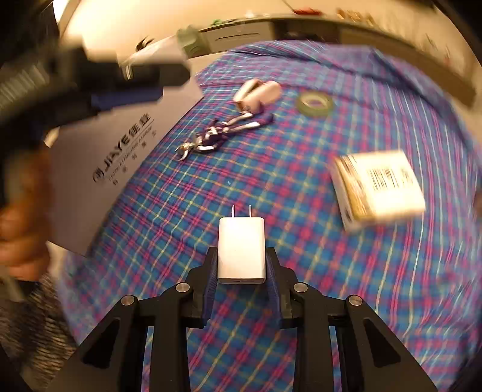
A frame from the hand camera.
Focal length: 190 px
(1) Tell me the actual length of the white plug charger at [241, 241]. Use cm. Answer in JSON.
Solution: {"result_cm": 4.3}
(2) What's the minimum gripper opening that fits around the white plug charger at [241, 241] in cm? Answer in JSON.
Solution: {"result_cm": 3.0}
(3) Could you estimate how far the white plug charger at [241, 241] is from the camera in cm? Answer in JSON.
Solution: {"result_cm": 11.4}
